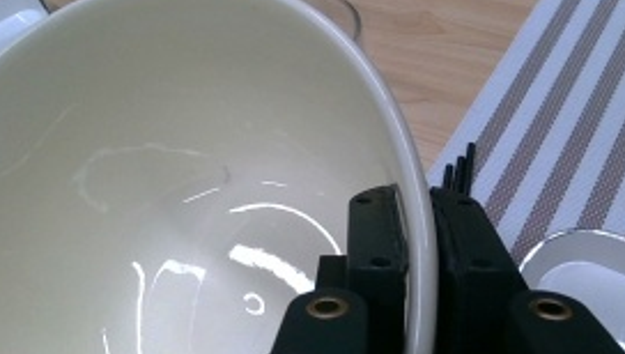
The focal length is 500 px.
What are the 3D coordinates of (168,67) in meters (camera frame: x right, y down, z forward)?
(-0.046, -0.035, 0.172)

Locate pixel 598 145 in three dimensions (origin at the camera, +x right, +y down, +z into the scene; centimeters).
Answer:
(15.5, -1.7, 25.7)

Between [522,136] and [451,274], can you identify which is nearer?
[451,274]

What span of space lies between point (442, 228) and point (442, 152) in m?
0.202

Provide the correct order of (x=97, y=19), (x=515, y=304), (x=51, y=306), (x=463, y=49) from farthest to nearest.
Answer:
1. (x=463, y=49)
2. (x=51, y=306)
3. (x=97, y=19)
4. (x=515, y=304)

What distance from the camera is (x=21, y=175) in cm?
18.0

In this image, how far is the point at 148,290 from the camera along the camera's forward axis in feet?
0.621

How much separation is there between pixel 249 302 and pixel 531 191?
160 mm

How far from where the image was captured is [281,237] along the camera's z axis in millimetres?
179

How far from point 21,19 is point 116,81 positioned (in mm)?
381

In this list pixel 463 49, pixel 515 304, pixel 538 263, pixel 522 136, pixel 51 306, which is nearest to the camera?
pixel 515 304

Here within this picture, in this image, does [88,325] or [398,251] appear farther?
[88,325]

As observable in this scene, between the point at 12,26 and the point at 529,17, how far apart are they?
439 millimetres

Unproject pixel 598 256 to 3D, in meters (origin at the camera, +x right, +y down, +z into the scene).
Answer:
(0.131, 0.036, 0.214)

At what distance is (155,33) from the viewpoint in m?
0.162

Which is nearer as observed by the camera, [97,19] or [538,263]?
[97,19]

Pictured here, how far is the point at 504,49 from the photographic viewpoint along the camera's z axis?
0.319 meters

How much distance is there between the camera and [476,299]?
72mm

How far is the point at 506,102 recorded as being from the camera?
0.292m

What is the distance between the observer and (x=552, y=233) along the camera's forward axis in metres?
0.235

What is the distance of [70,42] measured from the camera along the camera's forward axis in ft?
0.540

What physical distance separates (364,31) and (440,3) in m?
0.059

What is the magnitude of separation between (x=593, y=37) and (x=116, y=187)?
28.8 cm
